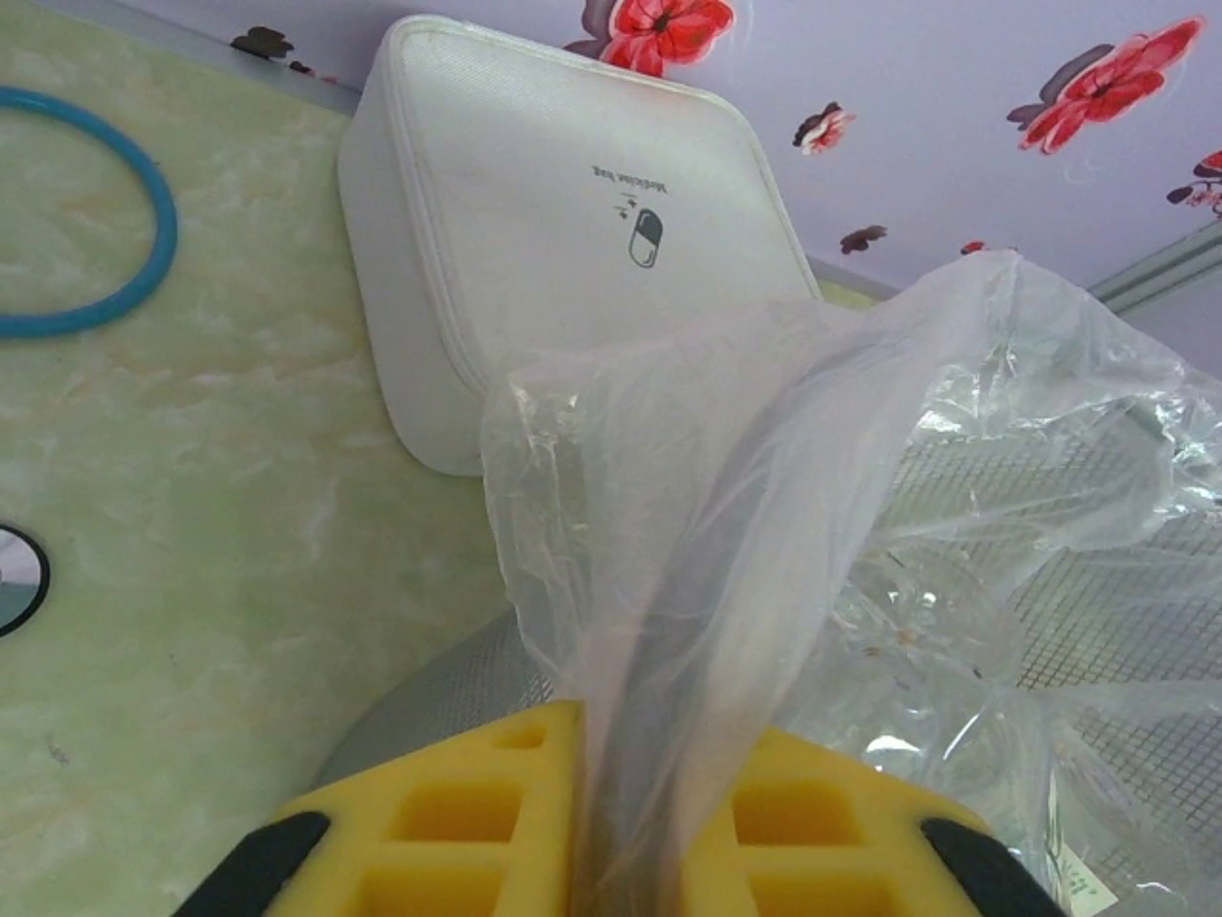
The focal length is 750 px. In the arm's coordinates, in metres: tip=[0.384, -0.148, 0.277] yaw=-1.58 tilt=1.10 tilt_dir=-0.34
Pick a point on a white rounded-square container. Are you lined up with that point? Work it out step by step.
White rounded-square container: pixel (573, 230)
Going straight down, the gripper lands at: (619, 692)
Error right in the picture: about 0.074 m (measured parallel to the ground, though from here the point appears left of the landing spot)
Error up in the picture: about 0.257 m
Picture right, in the arm's axes = (cos(yaw), sin(yaw)) = (cos(-1.58), sin(-1.58)) = (-0.009, -1.000)
Picture up, in the arm's axes = (-sin(yaw), cos(yaw)) = (1.000, -0.009)
Move = error right * picture right + error up * picture up = 0.074 * (-0.009, -1.000) + 0.257 * (1.000, -0.009) = (0.256, -0.076) m
Target = tip + move = (0.384, -0.148) + (0.256, -0.076) = (0.640, -0.224) m
Distance to move = sqrt(0.256^2 + (-0.076)^2) = 0.267 m
Lined up (within 0.02 m)? 0.267 >= 0.02, so no
